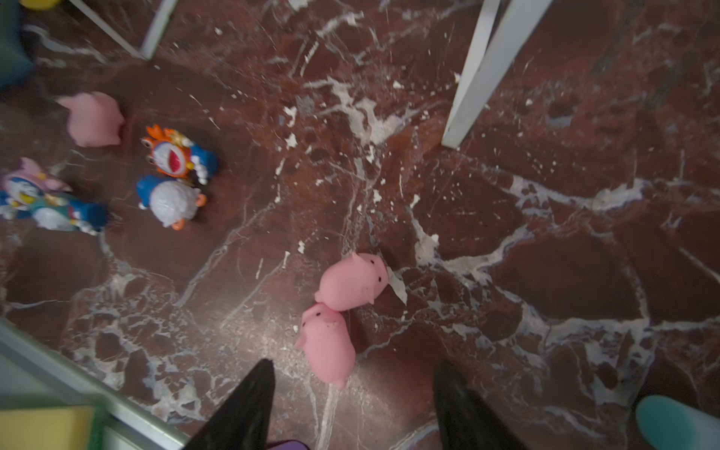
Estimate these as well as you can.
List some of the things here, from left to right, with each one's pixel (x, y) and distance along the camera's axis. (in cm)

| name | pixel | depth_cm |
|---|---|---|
| blue and white toy | [55, 211] | 19.4 |
| pink pig toy | [95, 119] | 20.7 |
| white metal frame | [161, 18] | 24.0 |
| orange and blue toy | [174, 155] | 19.2 |
| blue and white toy | [174, 202] | 18.3 |
| pink pig toy | [324, 338] | 15.6 |
| pink pig toy | [357, 279] | 16.0 |
| white metal frame | [485, 65] | 11.5 |

